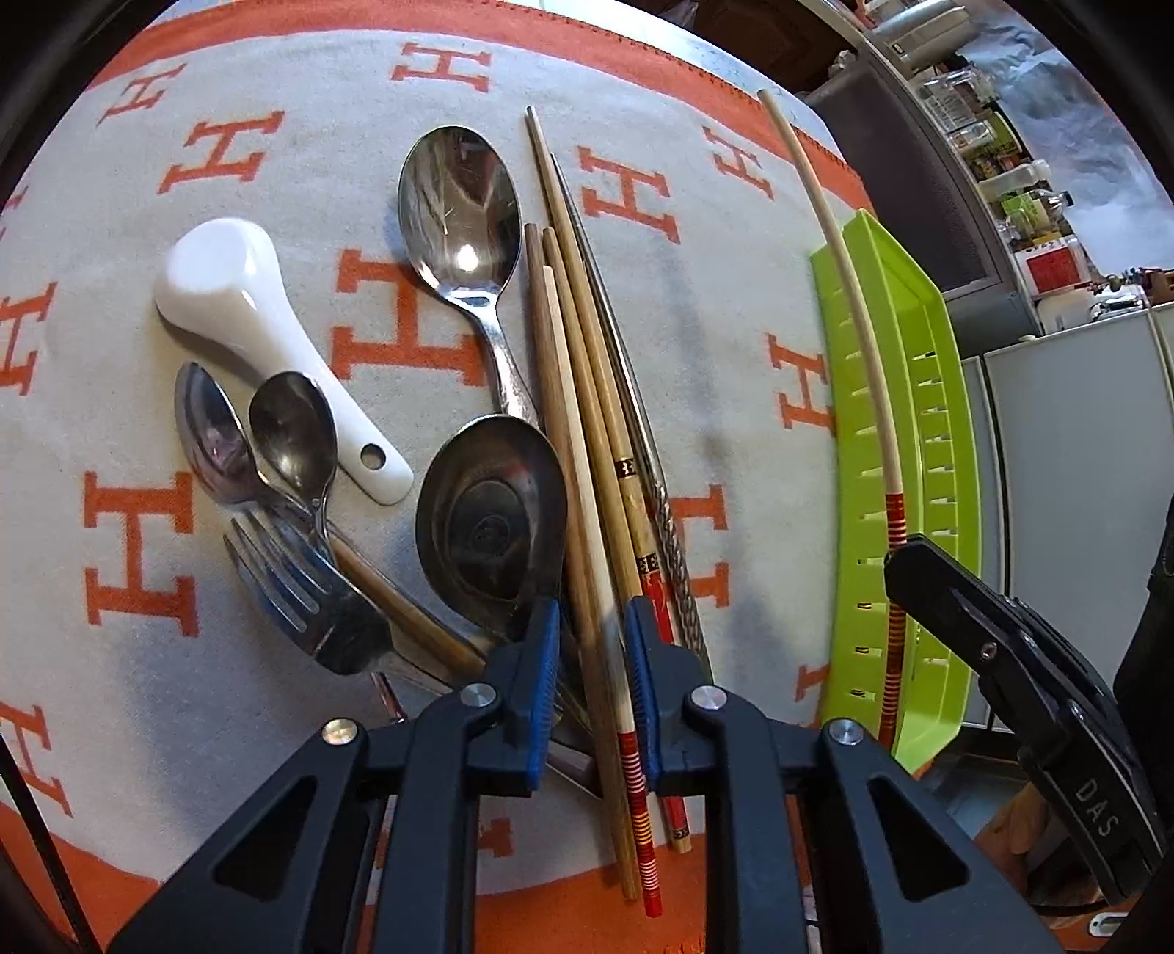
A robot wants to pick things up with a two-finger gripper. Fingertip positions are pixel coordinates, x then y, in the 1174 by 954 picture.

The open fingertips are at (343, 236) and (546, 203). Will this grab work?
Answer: Yes

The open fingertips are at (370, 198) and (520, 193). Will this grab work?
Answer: Yes

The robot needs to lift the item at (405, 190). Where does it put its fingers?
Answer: [[362, 236], [539, 215]]

